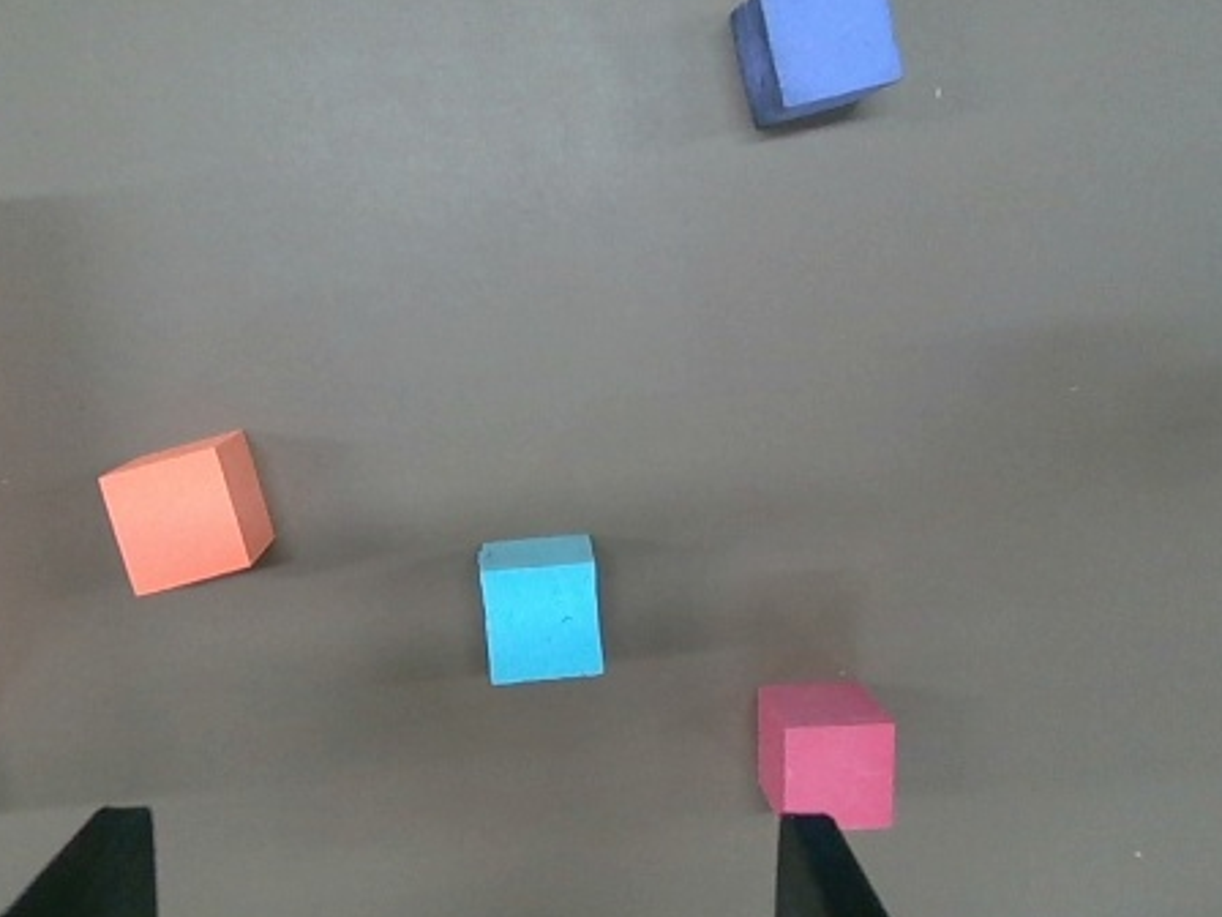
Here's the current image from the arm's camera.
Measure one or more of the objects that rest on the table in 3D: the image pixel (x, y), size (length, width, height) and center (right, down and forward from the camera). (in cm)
1. orange cube: [186, 514], [6.7, 6.5, 6.1], [-21.1, 2.3, 53.1] cm
2. light blue cube: [541, 607], [6.5, 5.7, 6.3], [-3.8, 7.4, 55.9] cm

